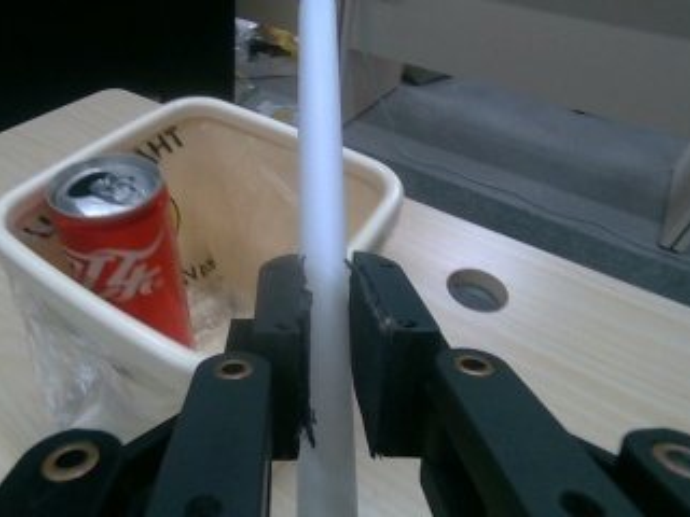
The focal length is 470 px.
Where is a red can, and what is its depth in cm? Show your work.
Location: (108, 199)
Opposite edges: (74, 268), (176, 243)
Apparent span = √((176 − 74)² + (268 − 243)²) = 105 px
Real span ≈ 5.0 cm
Distance from the camera = focal length × real span ÷ apparent span = 470 × 5.0 ÷ 105 = 22.4 cm
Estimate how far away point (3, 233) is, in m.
0.203
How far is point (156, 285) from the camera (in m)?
0.242
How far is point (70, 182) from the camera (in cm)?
22.8
